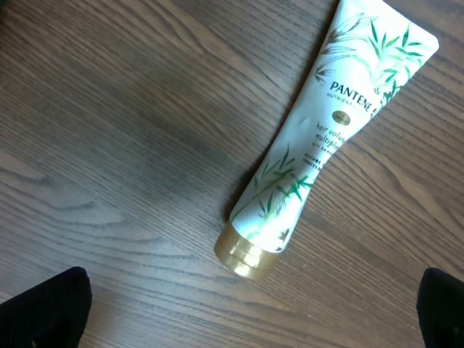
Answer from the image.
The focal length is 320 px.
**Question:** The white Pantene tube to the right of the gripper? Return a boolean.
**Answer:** True

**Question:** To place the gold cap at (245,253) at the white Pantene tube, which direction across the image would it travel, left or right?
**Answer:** Right.

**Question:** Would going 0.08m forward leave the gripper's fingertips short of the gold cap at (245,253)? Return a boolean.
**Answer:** True

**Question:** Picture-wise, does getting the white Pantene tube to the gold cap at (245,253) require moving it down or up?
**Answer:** Down.

